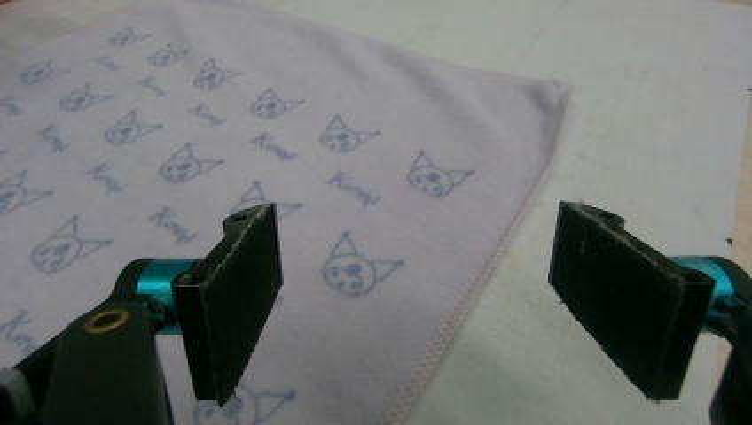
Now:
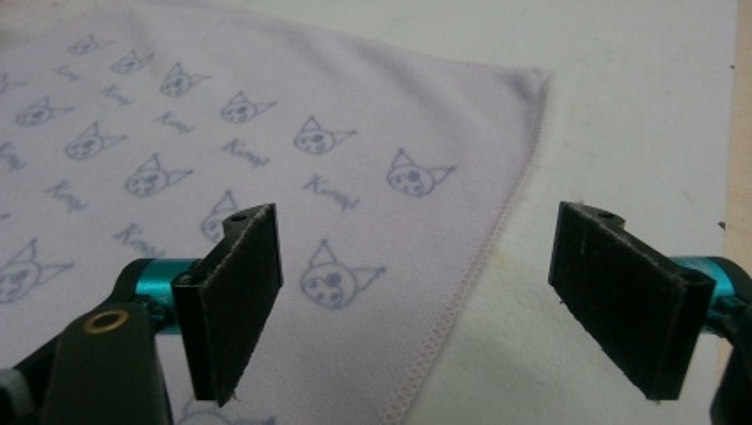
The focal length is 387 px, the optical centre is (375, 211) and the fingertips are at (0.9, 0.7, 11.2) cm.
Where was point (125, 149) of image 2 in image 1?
[160, 137]
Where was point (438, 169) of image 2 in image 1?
[457, 172]
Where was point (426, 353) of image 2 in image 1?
[439, 342]
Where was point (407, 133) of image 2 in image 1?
[428, 137]
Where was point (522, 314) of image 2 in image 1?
[530, 312]
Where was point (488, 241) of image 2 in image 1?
[502, 242]
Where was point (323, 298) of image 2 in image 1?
[344, 286]
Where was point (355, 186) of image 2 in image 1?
[377, 184]
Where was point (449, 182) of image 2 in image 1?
[467, 184]
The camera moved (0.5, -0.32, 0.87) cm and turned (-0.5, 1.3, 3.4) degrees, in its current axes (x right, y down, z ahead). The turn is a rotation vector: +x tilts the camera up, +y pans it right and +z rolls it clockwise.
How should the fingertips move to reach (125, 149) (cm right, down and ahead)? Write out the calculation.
In image 1: (160, 137)
Lens distortion: small
Corrected for the turn = (160, 137) rotated by (0.5, -1.3, -3.4) degrees = (144, 146)
Disparity in x = 144 - 125 = 19 px
Pixels from centre = 144 - 375 = -231 px
Depth = (focal length × move right - pixels from centre × move ahead) / disparity = (387 × 0.5 - (-231) × 0.87) / 19 = (193.5 - (-200.97)) / 19 = 394.47 / 19 = 20.8 cm
Right of the camera ≈ -13.6 cm
Down from the camera ≈ -3.4 cm
From the fingertips = (right, down, depth) - fingertips = (-13.6, -3.4, 20.8) - (0.9, 0.7, 11.2) = (-14.5, -4.1, 9.6) cm
Would the fingertips close on that exact spot? no
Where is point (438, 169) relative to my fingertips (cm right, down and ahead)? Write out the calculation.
In image 1: (457, 172)
Lens distortion: small
Corrected for the turn = (457, 172) rotated by (0.5, -1.3, -3.4) degrees = (445, 164)
Disparity in x = 445 - 438 = 7 px, too small to triangulate
Depth by eye ≈ 17.6 cm
Right of the camera = (x - centre x) × depth / focal length = (438 - 375) × 17.6 / 387 = 2.9 cm
Down from the camera = (y - centre y) × depth / focal length = (169 - 211) × 17.6 / 387 = -1.9 cm
From the fingertips = (right, down, depth) - fingertips = (2.9, -1.9, 17.6) - (0.9, 0.7, 11.2) = (2.0, -2.6, 6.4) cm
Would the fingertips close on that exact spot? no
